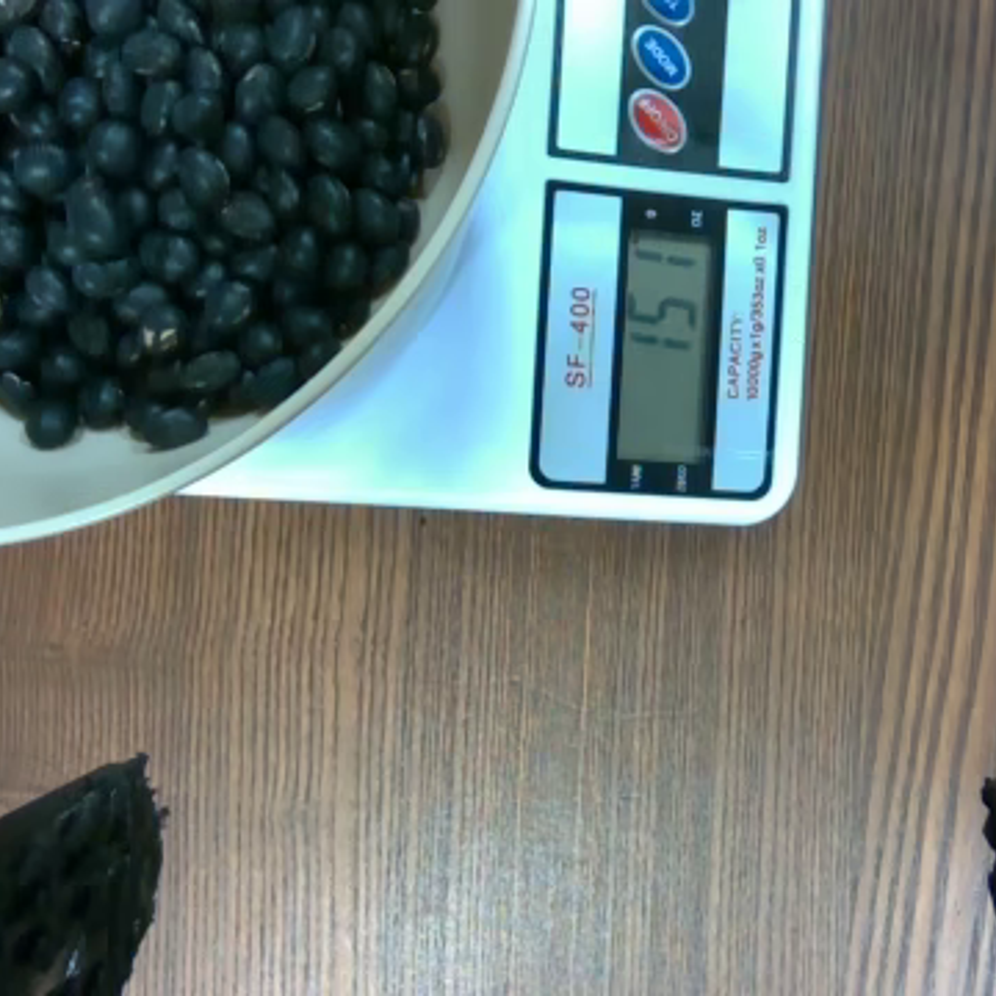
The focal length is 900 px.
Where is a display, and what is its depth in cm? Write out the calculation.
Position in the image: (665, 322)
Endpoints: (659, 459), (672, 236)
Size in pixels = √((672 - 659)² + (459 - 236)²) = 223 px
Real size ≈ 5.0 cm
Depth = focal length × real size / size in pixels = 900 × 5.0 / 223 = 20.2 cm
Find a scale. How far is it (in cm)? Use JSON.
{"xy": [590, 388], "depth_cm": 20.0}
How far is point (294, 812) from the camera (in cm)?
21.9
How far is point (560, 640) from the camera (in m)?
0.220
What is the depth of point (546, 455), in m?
0.198
